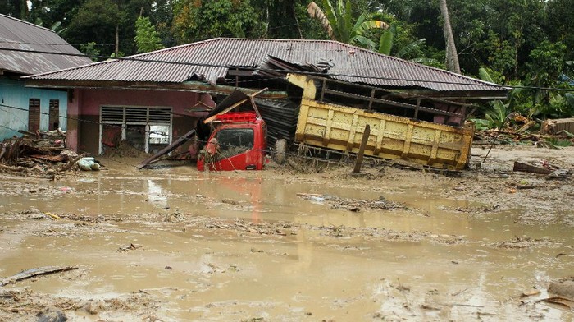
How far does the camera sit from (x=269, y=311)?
605 centimetres

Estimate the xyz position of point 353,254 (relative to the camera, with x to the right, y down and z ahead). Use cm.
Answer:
(85, 118, 842)

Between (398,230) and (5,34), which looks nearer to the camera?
(398,230)

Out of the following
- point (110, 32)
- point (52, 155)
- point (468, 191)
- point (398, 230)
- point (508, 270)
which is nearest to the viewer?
point (508, 270)

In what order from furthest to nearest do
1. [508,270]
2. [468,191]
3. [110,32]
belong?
[110,32]
[468,191]
[508,270]

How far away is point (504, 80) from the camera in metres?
33.1

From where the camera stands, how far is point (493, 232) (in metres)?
10.6

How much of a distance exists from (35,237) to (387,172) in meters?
10.4

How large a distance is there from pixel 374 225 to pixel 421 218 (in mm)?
1338

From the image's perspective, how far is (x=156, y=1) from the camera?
4303 cm

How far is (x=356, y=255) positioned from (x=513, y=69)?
3049cm

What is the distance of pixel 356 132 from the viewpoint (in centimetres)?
1750

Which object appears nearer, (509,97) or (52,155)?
(52,155)

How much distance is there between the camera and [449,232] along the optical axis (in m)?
10.4

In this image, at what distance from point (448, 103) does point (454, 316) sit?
41.9 feet

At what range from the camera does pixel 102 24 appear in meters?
39.9

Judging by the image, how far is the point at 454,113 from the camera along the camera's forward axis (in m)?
17.9

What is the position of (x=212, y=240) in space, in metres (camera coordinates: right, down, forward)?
(-1.00, 1.06, 8.91)

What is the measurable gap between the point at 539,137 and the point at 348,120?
44.9 feet

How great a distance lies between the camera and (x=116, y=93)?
20.2 meters

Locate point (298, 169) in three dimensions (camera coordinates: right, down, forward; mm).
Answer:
(292, 227, 17500)

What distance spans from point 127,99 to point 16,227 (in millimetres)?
11301

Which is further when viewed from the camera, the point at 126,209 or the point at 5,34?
the point at 5,34
